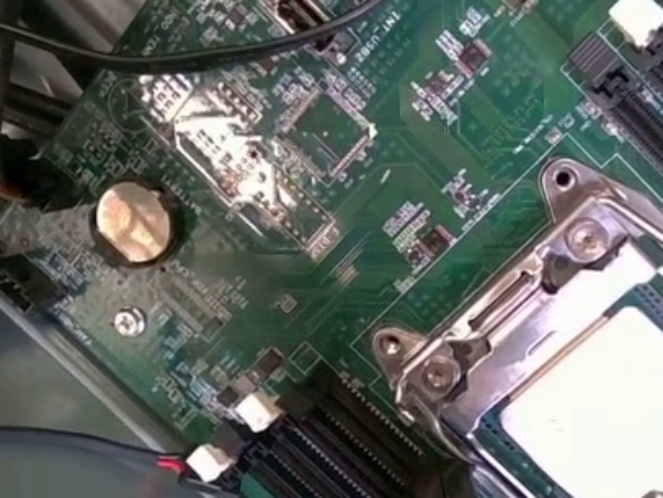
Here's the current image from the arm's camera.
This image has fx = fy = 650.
> Depth to the round coin battery at (131, 222), please. Measure in centimeters.
around 16.6 centimetres
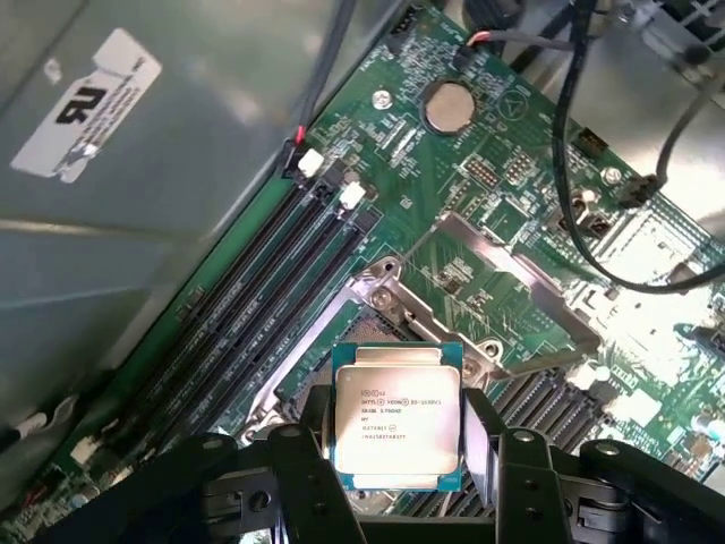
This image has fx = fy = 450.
> Depth to the chip at (397, 414), please. Measure in centimeters.
around 13.8 centimetres
